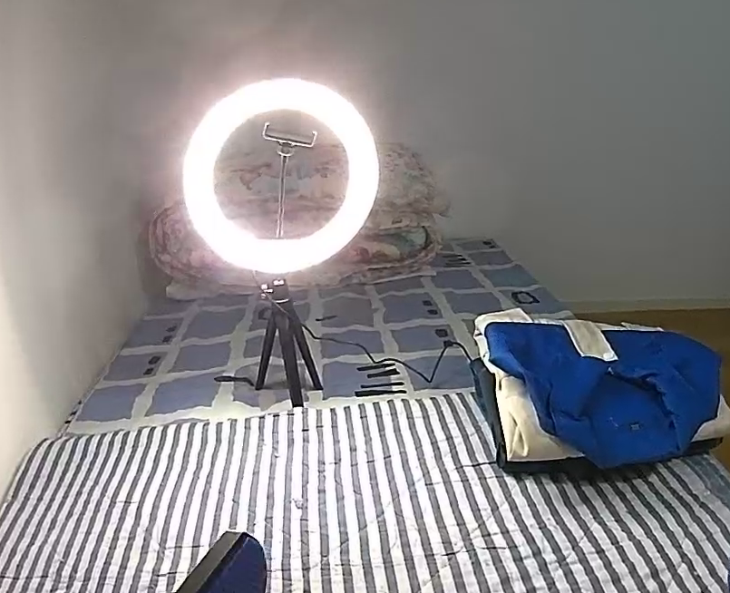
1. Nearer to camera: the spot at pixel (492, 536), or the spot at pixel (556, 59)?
the spot at pixel (492, 536)
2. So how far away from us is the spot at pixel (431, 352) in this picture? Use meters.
~1.00 metres
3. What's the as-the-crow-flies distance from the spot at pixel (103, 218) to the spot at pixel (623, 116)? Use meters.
~1.65 metres
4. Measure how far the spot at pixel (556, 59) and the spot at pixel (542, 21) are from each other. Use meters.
~0.14 metres
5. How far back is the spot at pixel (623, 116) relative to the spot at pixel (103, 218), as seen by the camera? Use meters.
~0.55 metres
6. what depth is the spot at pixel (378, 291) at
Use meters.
~1.32 metres
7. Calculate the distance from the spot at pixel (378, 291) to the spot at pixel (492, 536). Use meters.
~0.83 metres
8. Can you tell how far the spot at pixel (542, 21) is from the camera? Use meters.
~1.63 metres
